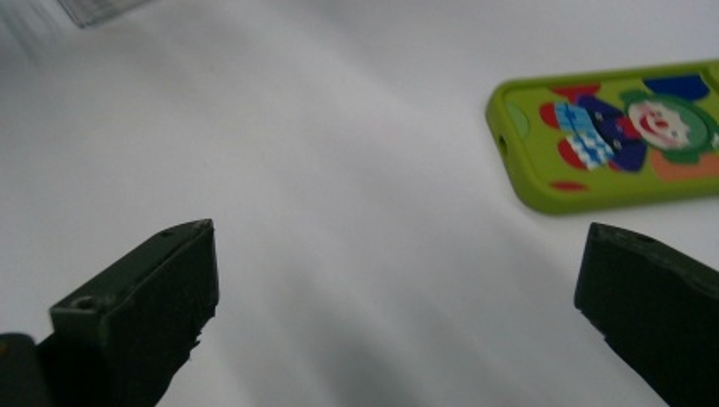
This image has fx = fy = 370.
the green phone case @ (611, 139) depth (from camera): 16.5 centimeters.
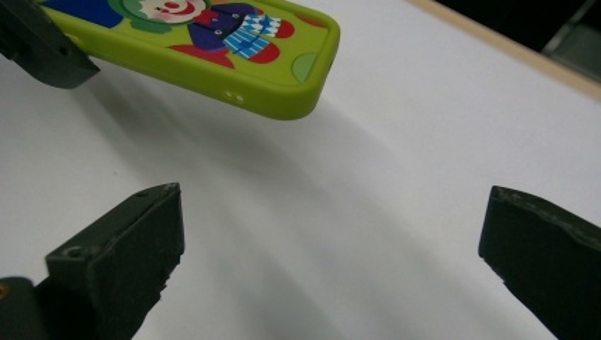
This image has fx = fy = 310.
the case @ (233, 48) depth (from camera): 12.3 centimeters.
